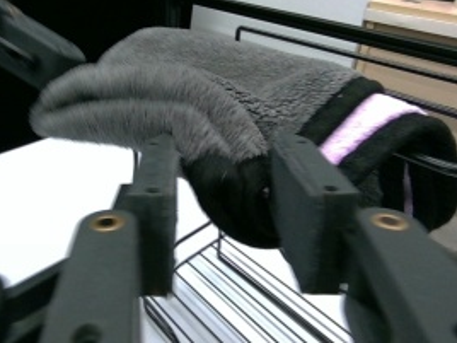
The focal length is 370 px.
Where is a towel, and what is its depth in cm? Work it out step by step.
Position in the image: (191, 84)
Edges: (211, 218), (298, 56)
Size in pixels = √((298 − 211)² + (218 − 56)²) = 184 px
True size ≈ 7.8 cm
Distance = focal length × true size ÷ size in pixels = 370 × 7.8 ÷ 184 = 15.7 cm
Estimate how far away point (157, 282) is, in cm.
8.0
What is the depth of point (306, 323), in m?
0.360
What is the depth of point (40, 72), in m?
0.180
